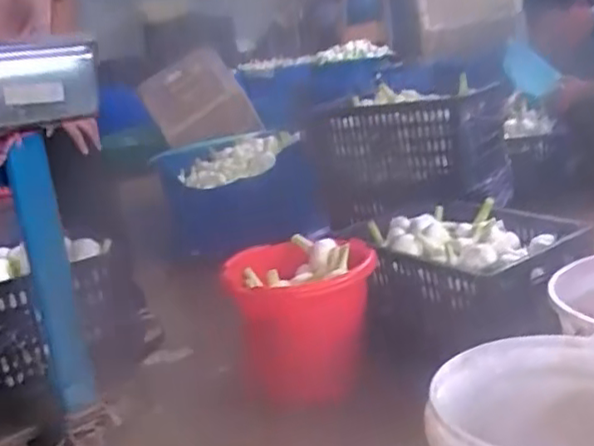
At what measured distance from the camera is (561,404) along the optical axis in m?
0.790

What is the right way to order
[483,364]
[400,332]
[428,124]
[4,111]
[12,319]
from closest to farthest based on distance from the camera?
1. [483,364]
2. [4,111]
3. [12,319]
4. [400,332]
5. [428,124]

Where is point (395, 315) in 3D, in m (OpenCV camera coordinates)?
(0.183, 0.173, 1.244)

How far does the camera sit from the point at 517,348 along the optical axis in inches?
29.71

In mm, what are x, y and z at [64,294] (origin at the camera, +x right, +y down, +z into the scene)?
(-402, 124, 1156)

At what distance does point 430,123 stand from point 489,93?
0.488 ft

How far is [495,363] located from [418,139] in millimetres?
780

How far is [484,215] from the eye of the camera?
130.9cm

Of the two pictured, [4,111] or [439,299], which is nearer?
[4,111]

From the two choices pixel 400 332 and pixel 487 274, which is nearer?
pixel 487 274

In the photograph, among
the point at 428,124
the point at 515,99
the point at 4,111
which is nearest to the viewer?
the point at 4,111

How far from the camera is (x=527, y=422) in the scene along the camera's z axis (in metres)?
0.802

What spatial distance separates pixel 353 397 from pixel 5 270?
66.6 centimetres

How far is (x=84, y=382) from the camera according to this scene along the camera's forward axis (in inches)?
47.66

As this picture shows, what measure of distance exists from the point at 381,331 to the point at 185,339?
0.440 metres

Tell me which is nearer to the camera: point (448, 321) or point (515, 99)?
point (448, 321)

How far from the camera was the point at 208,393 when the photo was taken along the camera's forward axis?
125.9 cm

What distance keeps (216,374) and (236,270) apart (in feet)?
0.691

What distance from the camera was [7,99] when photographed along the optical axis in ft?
2.967

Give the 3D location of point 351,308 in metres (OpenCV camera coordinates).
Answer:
(0.102, 0.161, 1.257)

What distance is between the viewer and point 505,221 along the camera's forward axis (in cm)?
128.7

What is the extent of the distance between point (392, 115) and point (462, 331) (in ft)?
1.707

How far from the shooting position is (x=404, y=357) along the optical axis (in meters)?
1.228
